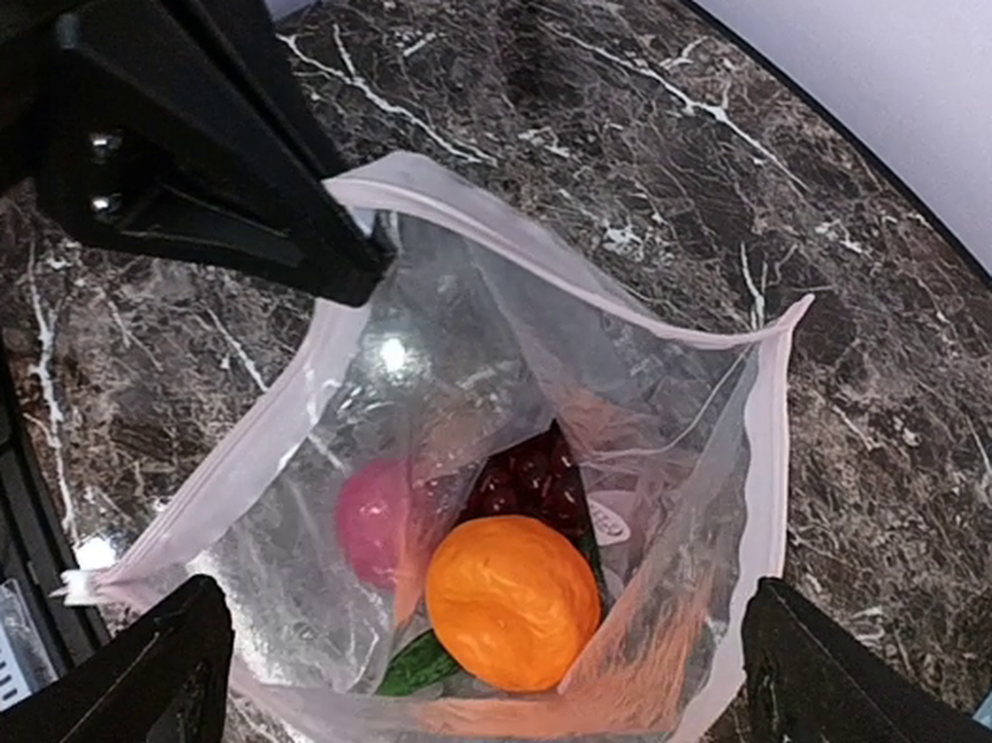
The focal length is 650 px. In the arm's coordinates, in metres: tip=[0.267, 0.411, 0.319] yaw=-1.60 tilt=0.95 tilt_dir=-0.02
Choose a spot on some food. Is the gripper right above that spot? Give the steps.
Food: pixel (514, 603)
Where the gripper would land: (497, 621)
Error right in the image: about 0.007 m
Error up in the image: about 0.007 m
Image right, in the arm's axes = (cos(yaw), sin(yaw)) = (cos(-1.60), sin(-1.60)) = (-0.029, -1.000)
Image up, in the arm's axes = (-sin(yaw), cos(yaw)) = (1.000, -0.029)
Move = error right * image right + error up * image up = 0.007 * (-0.029, -1.000) + 0.007 * (1.000, -0.029) = (0.007, -0.007) m
Target = tip + move = (0.267, 0.411) + (0.007, -0.007) = (0.274, 0.404) m
Distance to move = sqrt(0.007^2 + (-0.007)^2) = 0.010 m
Lined up (within 0.02 m)? 0.010 < 0.02, so yes
